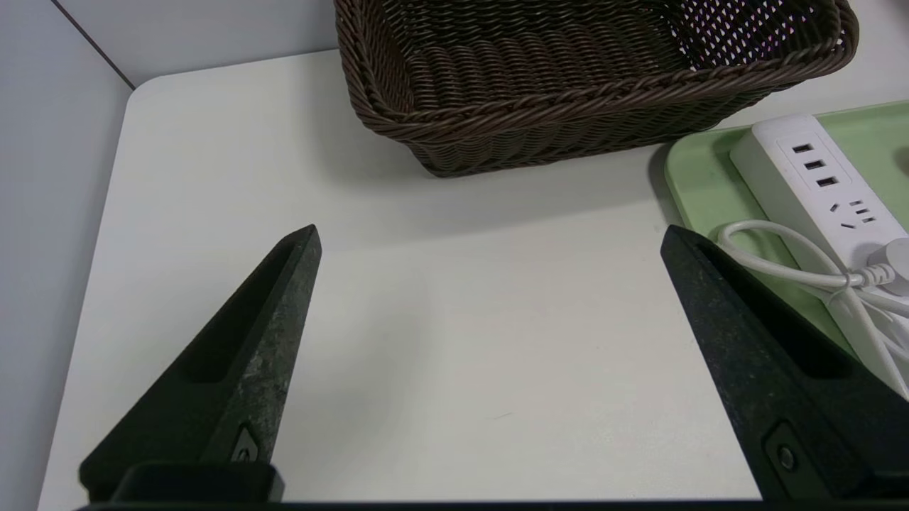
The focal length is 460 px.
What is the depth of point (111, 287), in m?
0.330
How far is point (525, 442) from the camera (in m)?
0.267
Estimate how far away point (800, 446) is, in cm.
7.0
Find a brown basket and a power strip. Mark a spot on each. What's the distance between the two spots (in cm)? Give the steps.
Brown basket: at (506, 84), depth ≈ 37.5 cm
Power strip: at (812, 192), depth ≈ 28.9 cm
Offset across the image ≈ 21.0 cm
Depth offset = 37.5 - 28.9 = 8.6 cm
Distance = √(offset across the image² + depth offset²) = √(21.0² + 8.6²) = 22.7 cm
